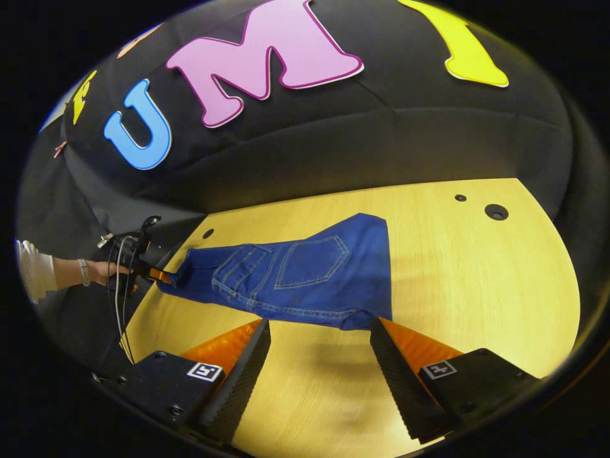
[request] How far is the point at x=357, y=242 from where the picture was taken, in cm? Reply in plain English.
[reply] The camera sees the point at x=357, y=242 at a depth of 31.6 cm.
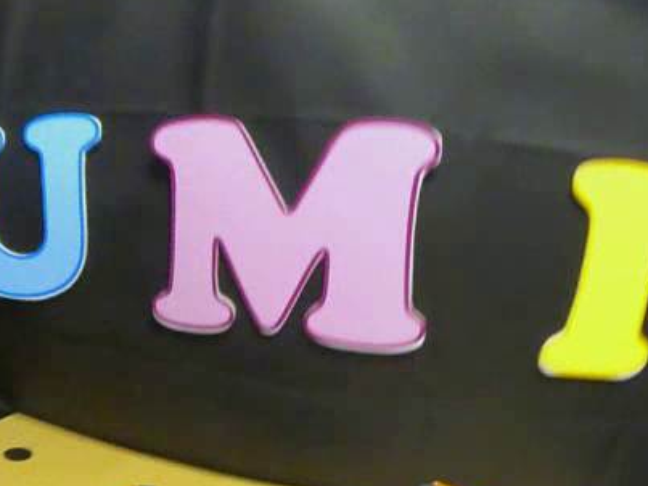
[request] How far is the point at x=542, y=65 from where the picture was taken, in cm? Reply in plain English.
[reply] The camera sees the point at x=542, y=65 at a depth of 56.4 cm.
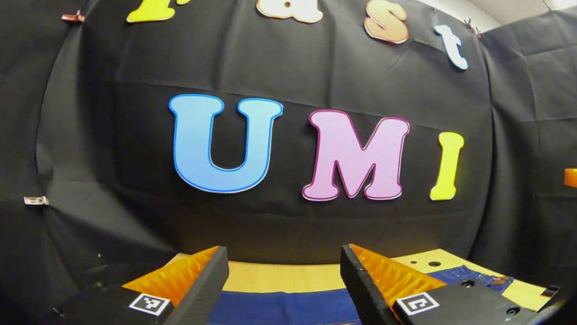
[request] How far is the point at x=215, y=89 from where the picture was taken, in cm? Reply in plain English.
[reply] The camera sees the point at x=215, y=89 at a depth of 61.8 cm.
